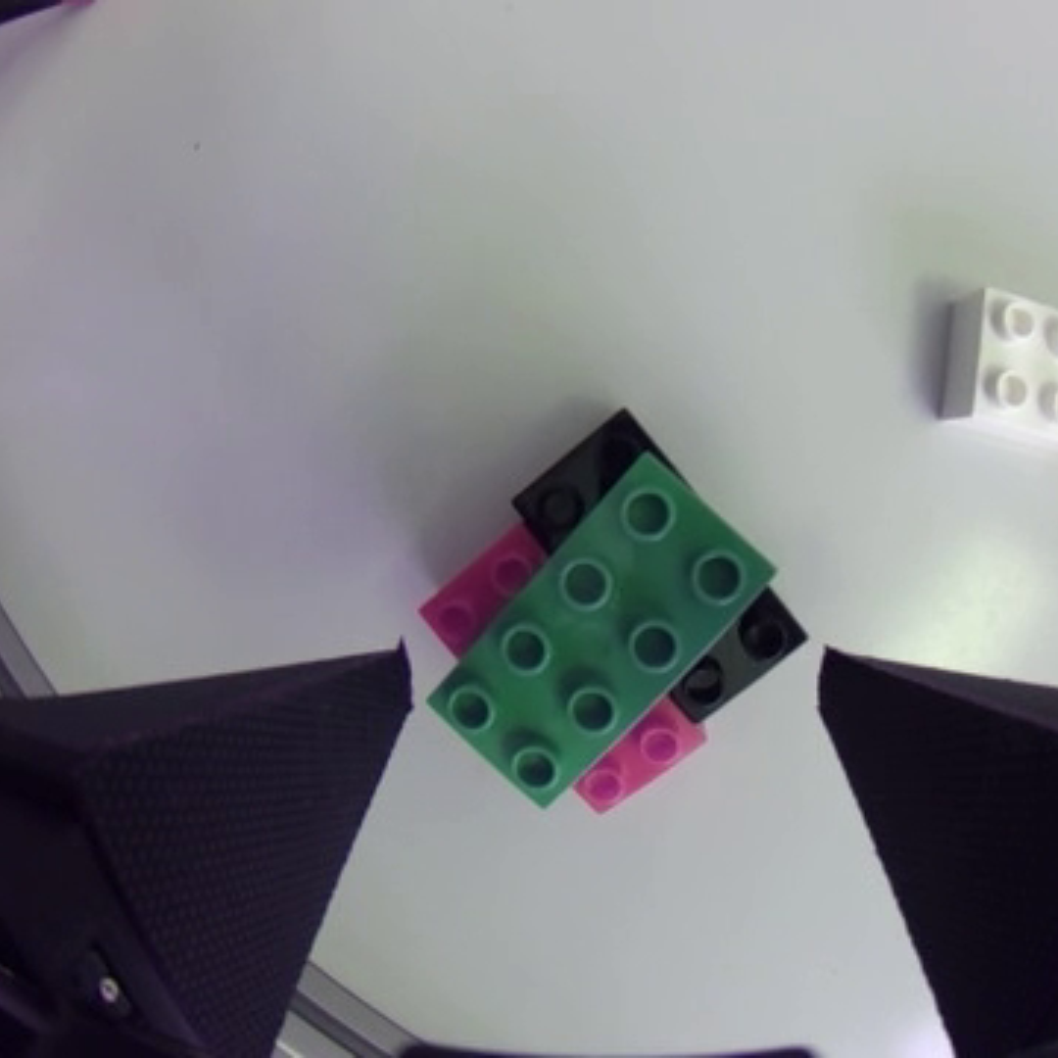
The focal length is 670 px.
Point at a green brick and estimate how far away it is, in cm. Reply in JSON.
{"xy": [653, 577], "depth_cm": 11.4}
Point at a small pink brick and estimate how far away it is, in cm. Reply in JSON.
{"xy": [665, 736], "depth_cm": 13.7}
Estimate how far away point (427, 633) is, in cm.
16.0
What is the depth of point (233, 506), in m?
0.161
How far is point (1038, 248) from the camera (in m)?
0.147
